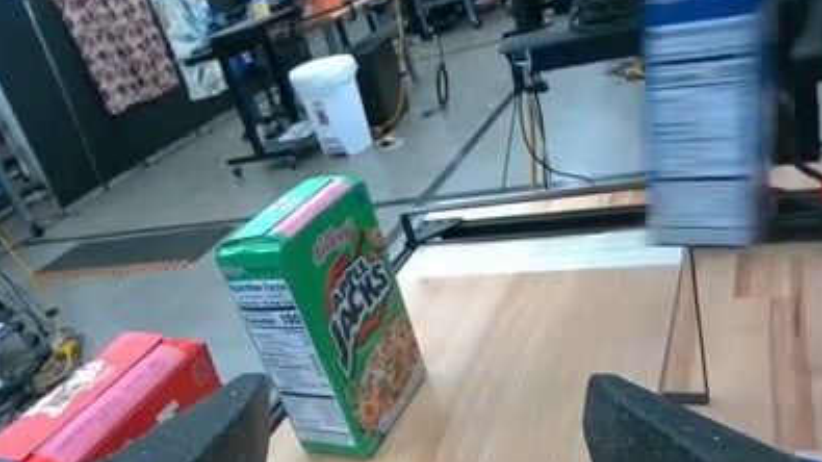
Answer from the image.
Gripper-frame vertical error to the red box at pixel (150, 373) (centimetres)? You'd move 4.5 cm down.
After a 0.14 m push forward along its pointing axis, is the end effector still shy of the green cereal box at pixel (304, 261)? Yep.
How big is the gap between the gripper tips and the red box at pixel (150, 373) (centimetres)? Something like 13.3 cm.
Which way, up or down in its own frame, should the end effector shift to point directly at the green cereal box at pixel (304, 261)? You'd move down.
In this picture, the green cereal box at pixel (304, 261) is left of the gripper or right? left
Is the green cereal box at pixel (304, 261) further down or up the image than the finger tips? In the image, the green cereal box at pixel (304, 261) appears further up.
